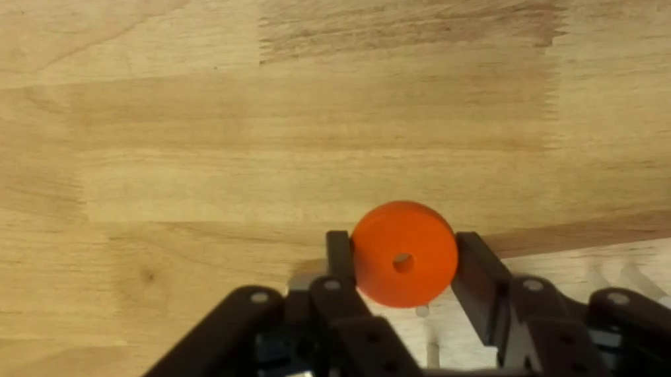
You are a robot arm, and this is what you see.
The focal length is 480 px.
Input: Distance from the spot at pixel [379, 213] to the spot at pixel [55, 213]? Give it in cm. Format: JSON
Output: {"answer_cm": 21.1}
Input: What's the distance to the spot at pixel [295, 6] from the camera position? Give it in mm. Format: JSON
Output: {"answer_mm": 231}
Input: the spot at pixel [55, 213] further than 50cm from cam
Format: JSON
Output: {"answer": false}
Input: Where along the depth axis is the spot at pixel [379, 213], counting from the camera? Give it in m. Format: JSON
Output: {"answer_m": 0.163}
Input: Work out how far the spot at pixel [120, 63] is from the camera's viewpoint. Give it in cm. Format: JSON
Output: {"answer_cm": 25.2}
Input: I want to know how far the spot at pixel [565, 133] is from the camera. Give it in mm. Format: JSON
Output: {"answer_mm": 219}
